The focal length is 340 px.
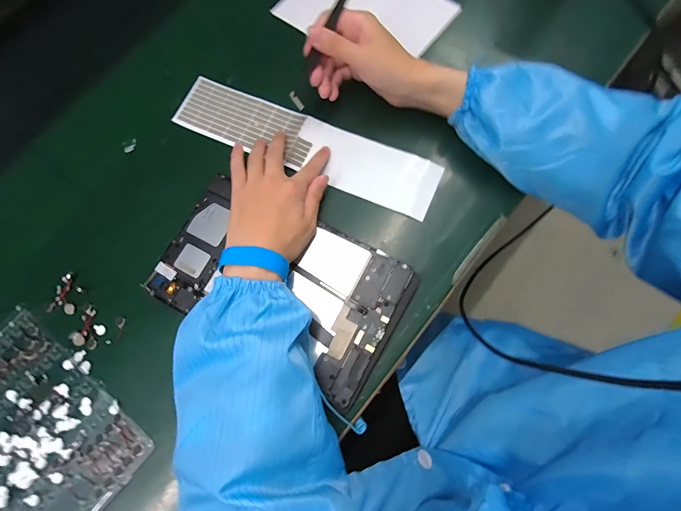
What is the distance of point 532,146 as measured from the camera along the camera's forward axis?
0.32 m

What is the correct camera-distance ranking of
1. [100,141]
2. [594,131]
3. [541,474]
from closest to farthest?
[541,474]
[594,131]
[100,141]

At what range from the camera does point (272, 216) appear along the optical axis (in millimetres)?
311

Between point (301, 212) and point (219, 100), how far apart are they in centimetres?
20.6

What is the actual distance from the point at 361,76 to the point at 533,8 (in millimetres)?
313

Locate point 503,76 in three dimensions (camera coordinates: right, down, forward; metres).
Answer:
(0.155, -0.171, 0.325)

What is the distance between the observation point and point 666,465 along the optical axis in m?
0.20

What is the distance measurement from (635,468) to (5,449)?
0.52 metres

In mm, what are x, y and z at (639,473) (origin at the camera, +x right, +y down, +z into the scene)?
(180, 131, 205)

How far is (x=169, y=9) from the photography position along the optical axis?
0.61 m

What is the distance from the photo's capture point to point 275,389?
0.25 meters

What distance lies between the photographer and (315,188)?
1.150 ft

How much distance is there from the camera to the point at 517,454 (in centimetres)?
29.1

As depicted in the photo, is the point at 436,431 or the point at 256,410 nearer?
the point at 256,410

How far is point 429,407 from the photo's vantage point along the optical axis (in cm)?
43.5

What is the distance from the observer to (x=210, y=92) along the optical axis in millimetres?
419

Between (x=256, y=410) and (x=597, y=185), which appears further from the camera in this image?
(x=597, y=185)

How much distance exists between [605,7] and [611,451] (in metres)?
0.52

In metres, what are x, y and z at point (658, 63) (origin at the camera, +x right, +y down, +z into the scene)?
(0.642, -0.387, 0.687)

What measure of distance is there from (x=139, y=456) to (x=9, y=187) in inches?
13.99

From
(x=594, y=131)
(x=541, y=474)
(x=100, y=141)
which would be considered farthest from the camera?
(x=100, y=141)

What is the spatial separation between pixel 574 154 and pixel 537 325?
0.94 metres

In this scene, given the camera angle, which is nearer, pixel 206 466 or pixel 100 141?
pixel 206 466
